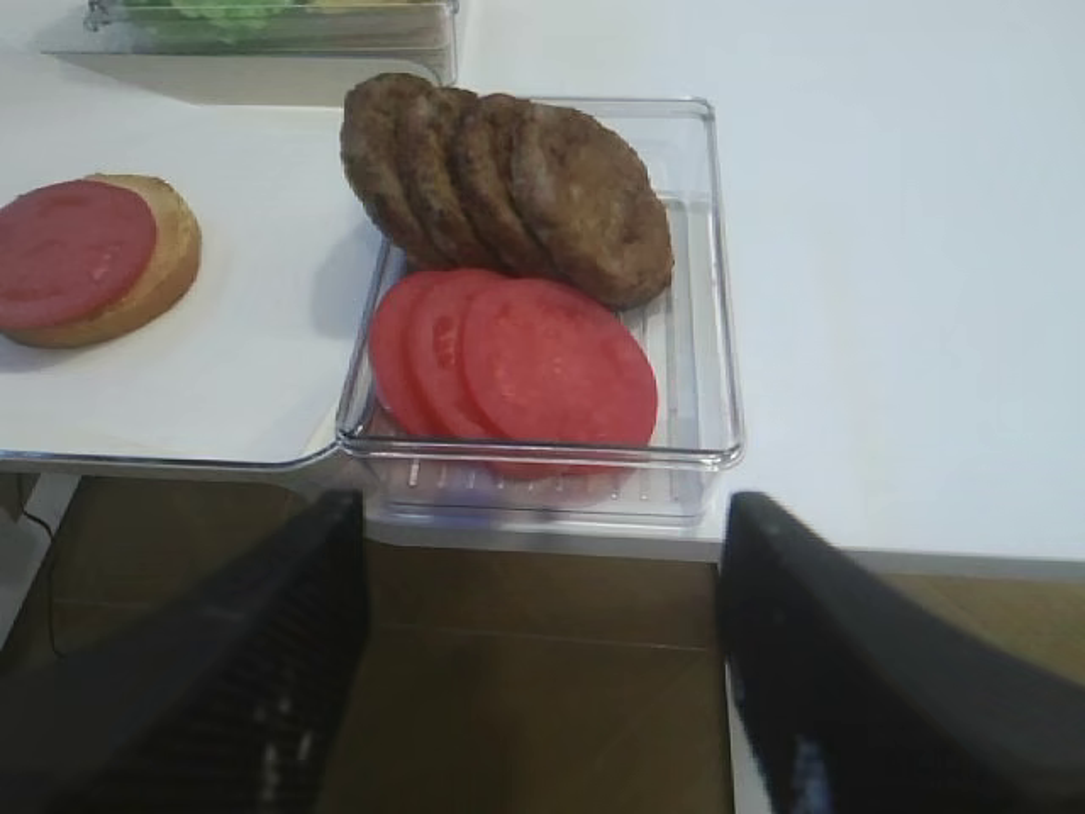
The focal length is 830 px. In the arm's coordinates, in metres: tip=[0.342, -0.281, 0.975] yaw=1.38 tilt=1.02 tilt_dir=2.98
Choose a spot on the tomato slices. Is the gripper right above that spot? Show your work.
Tomato slices: pixel (517, 360)
Where the gripper would land: (572, 781)
Offset right in the image ≈ -0.016 m
Offset up in the image ≈ 0.131 m
Image right, in the arm's axes = (cos(yaw), sin(yaw)) = (cos(1.38), sin(1.38)) = (0.190, 0.982)
Image up, in the arm's axes = (-sin(yaw), cos(yaw)) = (-0.982, 0.190)
Move = offset right * image right + offset up * image up = -0.016 * (0.190, 0.982) + 0.131 * (-0.982, 0.190) = (-0.132, 0.009) m
New position = tip + move = (0.342, -0.281) + (-0.132, 0.009) = (0.210, -0.272) m
Length of the move = sqrt((-0.132)^2 + 0.009^2) = 0.132 m
Lined up (within 0.02 m)? 0.132 >= 0.02, so no
